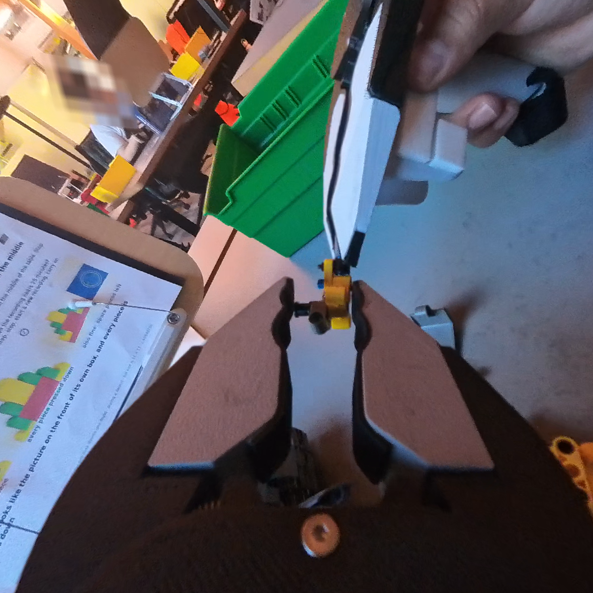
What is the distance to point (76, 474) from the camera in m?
0.064

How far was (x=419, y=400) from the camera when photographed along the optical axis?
0.073 m

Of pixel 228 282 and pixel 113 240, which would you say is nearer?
pixel 113 240

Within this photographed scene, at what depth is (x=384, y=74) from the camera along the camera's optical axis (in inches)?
4.83

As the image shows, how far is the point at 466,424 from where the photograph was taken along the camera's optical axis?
0.067 meters

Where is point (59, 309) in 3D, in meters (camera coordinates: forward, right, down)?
(0.322, -0.220, 0.014)

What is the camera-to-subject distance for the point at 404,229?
262mm

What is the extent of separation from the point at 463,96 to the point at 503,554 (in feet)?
0.632

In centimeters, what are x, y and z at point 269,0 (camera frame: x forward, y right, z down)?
(276.0, -18.9, -238.9)

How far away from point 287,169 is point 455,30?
0.573 ft

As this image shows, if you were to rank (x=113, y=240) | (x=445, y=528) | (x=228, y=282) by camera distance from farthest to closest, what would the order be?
(x=228, y=282), (x=113, y=240), (x=445, y=528)

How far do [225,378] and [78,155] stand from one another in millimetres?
6048

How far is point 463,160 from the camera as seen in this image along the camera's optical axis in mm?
143

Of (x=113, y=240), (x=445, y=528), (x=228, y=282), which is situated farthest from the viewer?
(x=228, y=282)

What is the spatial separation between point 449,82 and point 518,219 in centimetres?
9.3

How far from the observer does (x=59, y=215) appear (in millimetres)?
344

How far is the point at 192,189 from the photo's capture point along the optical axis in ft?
7.616

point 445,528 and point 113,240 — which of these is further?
point 113,240

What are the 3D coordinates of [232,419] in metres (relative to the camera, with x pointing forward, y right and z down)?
(0.073, -0.014, 0.028)

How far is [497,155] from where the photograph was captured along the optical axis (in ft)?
0.751

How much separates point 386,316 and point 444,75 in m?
0.107

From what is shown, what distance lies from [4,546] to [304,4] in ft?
2.558
